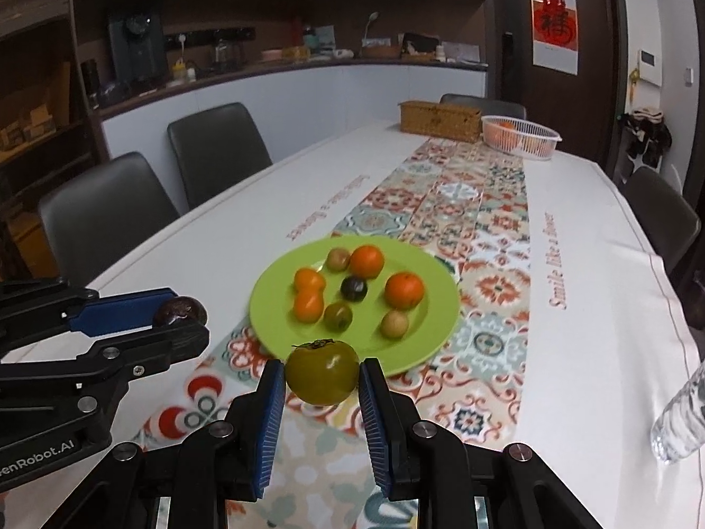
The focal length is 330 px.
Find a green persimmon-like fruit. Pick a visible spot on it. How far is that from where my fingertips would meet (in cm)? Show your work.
Where the fingertips would meet: at (324, 369), depth ~ 12.9 cm
Green persimmon-like fruit: at (322, 372), depth ~ 11.3 cm
Forward = object depth - fingertip depth = 11.3 - 12.9 = -1.6 cm
Right of the fingertips ~ -0.1 cm
Down from the fingertips ~ -0.4 cm
Distance = sqrt(forward**2 + right**2 + down**2) = sqrt((-1.6)**2 + (-0.1)**2 + (-0.4)**2) = 1.7 cm
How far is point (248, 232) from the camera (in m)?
0.50
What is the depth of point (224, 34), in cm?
137.0
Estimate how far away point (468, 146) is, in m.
0.82
